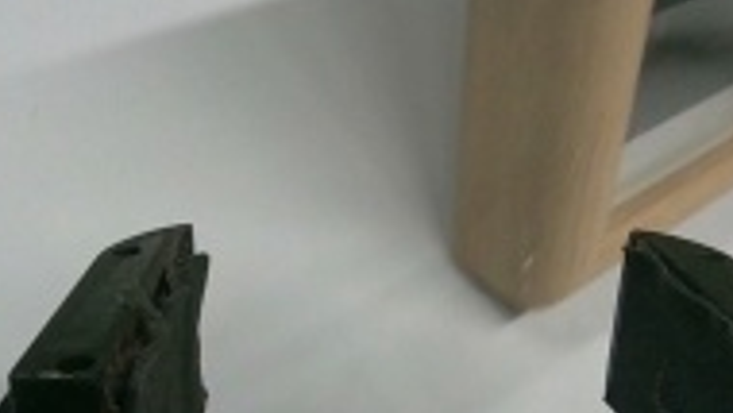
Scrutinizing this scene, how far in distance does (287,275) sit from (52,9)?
0.096 meters

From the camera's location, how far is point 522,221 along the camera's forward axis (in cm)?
17.0

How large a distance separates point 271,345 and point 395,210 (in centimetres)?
4.8

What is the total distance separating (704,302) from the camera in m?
0.083

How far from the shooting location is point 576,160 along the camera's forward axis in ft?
0.535

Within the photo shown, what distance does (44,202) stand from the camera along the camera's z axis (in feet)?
0.581

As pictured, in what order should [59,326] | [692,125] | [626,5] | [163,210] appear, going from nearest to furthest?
[59,326] → [626,5] → [163,210] → [692,125]

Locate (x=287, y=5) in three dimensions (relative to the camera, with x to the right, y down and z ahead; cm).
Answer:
(-2.2, -5.5, 23.5)

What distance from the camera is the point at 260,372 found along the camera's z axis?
164 mm

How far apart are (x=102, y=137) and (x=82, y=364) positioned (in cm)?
12.7

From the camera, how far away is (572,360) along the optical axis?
0.184 m

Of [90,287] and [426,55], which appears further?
[426,55]

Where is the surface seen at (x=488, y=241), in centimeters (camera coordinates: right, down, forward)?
(2.6, 0.8, 18.1)

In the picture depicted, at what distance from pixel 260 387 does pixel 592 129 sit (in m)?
0.080

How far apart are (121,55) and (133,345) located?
0.471 feet

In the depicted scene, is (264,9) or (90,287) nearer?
(90,287)

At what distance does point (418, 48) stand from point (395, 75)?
1.4cm

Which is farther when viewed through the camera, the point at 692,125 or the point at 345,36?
the point at 345,36

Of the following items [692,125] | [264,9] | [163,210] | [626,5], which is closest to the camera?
[626,5]

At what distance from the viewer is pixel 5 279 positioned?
164mm

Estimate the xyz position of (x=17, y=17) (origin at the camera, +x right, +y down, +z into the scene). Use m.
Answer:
(-0.087, -0.047, 0.209)

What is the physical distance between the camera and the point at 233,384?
16.1 centimetres

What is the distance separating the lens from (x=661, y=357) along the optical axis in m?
0.089
